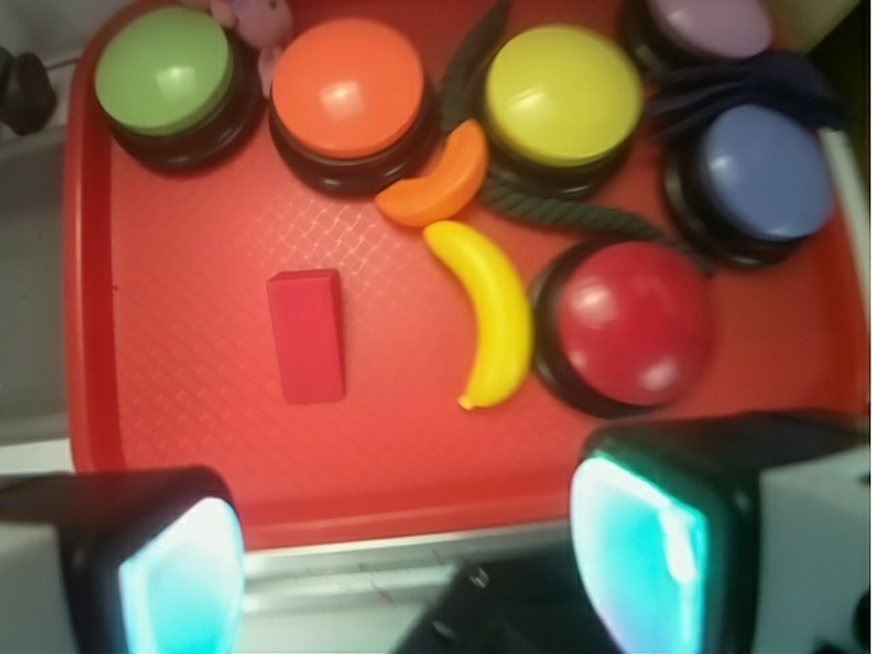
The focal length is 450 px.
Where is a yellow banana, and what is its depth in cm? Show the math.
Location: (492, 282)
Edge pixels: (467, 226), (504, 399)
Span in pixels = √((504 - 467)² + (399 - 226)²) = 177 px
Actual span ≈ 8.2 cm
Depth = focal length · actual span / span in pixels = 450 · 8.2 / 177 = 20.8 cm
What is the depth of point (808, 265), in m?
0.225
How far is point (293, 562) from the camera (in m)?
0.208
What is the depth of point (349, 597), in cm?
20.7
